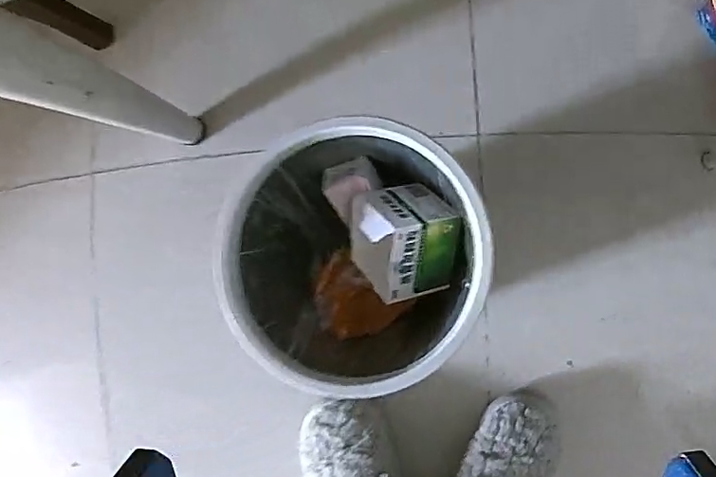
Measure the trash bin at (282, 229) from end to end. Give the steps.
True span ≈ 25.0 cm
Edge pixels: (271, 371), (440, 146)
Apparent span = sqrt((440 - 271)^2 + (371 - 146)^2) = 281 px
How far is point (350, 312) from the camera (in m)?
0.642
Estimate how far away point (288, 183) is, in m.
0.556
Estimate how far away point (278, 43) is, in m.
0.773
